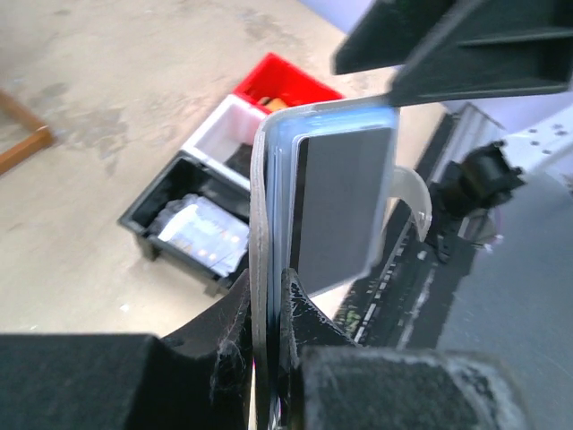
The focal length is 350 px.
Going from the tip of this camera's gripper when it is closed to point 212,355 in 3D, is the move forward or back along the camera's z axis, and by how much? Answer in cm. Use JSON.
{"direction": "back", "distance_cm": 10.6}

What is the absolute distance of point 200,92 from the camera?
0.577m

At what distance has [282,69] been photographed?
0.560 m

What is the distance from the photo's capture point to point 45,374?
30mm

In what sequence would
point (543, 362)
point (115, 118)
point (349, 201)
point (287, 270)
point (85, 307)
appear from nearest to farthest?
1. point (287, 270)
2. point (349, 201)
3. point (85, 307)
4. point (115, 118)
5. point (543, 362)

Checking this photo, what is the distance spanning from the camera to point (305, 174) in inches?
5.83

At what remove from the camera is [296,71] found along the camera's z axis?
1.818 feet

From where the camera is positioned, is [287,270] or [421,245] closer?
[287,270]

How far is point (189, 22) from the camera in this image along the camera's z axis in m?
0.637

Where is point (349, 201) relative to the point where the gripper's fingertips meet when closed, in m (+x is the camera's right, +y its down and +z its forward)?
(0.037, -0.033, 0.024)

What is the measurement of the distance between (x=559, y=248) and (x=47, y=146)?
2.896ft

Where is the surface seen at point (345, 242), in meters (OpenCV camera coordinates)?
(0.028, 0.013, 0.183)

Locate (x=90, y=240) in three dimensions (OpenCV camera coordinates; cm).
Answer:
(-24.9, 2.8, 43.0)

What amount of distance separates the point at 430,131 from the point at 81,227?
64.3 cm

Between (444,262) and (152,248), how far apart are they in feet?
1.463

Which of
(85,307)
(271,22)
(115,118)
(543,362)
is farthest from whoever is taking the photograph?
(271,22)

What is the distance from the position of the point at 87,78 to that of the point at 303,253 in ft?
1.738

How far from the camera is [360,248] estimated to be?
0.630 ft

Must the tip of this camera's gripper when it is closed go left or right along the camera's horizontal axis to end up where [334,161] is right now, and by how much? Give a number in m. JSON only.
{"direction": "right", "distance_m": 0.027}

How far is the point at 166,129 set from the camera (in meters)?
0.528

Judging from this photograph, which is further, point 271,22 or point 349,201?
point 271,22

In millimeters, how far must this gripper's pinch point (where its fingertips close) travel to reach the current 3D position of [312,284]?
40

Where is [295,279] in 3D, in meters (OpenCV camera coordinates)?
(0.002, 0.023, 0.130)

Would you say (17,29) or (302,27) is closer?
(17,29)

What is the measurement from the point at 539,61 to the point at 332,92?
42.2 cm

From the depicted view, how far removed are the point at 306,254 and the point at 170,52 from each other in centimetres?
56.4

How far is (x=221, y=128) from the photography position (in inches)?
19.65
